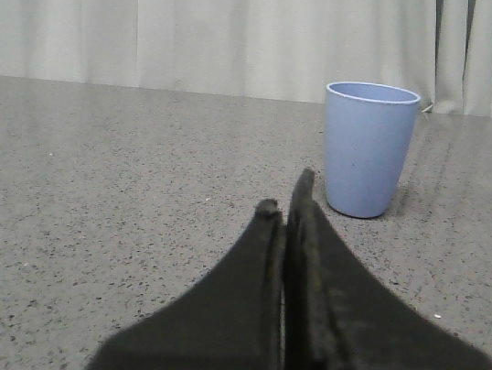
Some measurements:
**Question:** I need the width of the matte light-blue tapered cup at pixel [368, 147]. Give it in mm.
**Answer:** 68mm

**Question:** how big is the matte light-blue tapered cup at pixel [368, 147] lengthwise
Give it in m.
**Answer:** 0.123m

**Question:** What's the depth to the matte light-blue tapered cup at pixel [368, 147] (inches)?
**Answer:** 14.0in

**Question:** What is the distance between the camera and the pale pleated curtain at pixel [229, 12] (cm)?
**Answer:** 74.6cm

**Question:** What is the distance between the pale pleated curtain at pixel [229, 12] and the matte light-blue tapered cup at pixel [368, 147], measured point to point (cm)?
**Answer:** 47.4cm

